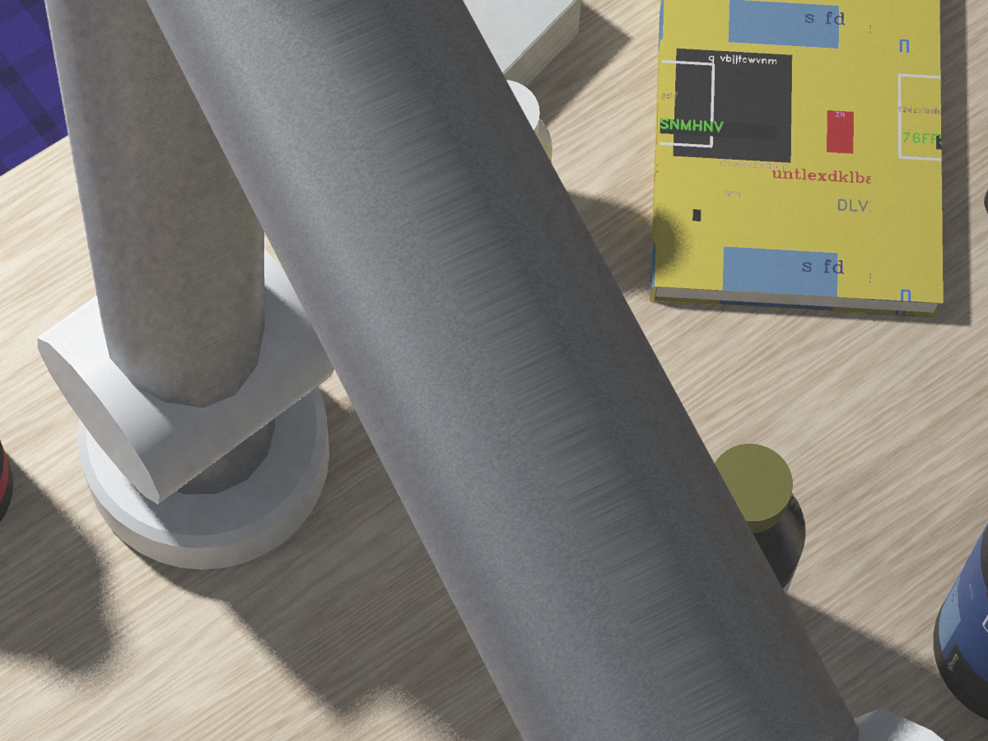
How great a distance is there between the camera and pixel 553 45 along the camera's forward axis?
1216 mm

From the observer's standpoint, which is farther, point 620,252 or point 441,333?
point 620,252

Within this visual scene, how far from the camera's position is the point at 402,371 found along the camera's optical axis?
53.5 cm

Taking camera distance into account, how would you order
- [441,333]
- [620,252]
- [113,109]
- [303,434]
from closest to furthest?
1. [441,333]
2. [113,109]
3. [303,434]
4. [620,252]

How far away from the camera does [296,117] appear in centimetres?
54.5

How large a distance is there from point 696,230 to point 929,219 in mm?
103

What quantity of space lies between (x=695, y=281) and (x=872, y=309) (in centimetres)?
8.0

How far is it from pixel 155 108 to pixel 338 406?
0.412 meters

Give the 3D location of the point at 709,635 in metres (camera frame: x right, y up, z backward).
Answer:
(0.041, -0.050, -0.514)

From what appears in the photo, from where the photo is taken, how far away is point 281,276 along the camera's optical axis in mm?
1024

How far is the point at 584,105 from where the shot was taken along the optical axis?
1.220 m

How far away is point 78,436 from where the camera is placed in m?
1.119

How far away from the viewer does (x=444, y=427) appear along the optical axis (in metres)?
0.529

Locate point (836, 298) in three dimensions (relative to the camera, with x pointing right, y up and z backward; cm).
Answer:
(14.9, 3.1, -117.4)

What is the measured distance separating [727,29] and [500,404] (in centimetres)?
71.9

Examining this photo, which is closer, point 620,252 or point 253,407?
point 253,407

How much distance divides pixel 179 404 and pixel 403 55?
1.583ft

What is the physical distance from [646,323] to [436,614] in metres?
0.161

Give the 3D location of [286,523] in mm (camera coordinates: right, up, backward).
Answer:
(-86, -63, -1117)

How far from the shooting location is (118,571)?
1.129 meters

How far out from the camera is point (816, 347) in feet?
3.857

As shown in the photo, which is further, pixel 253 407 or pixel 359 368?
pixel 253 407

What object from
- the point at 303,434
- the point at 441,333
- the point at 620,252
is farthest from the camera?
the point at 620,252
